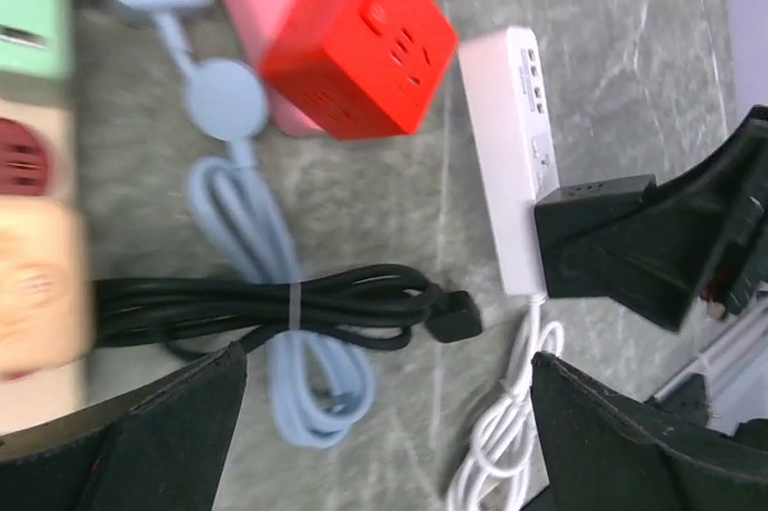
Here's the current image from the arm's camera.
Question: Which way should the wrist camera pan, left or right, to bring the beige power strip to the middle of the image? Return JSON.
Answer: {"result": "left"}

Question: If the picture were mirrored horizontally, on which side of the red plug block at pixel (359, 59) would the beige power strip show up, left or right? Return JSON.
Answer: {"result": "right"}

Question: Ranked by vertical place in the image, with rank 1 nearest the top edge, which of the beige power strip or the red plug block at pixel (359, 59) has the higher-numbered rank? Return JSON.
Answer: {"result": "the beige power strip"}

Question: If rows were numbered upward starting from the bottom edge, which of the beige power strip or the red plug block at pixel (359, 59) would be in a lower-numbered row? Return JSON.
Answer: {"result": "the beige power strip"}

